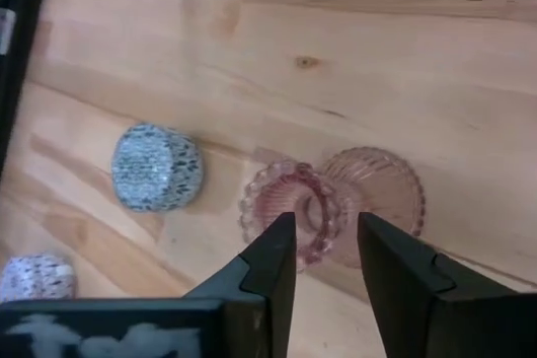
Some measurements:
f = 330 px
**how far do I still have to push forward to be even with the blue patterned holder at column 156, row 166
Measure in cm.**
10.5

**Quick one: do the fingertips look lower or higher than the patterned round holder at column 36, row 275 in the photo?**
higher

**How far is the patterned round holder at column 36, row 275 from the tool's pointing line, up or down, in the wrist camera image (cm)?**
down by 12.8

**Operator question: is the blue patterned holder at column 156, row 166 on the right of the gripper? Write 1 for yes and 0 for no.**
0

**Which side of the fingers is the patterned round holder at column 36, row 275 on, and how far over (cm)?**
left by 24.2

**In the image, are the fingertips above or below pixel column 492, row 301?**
above

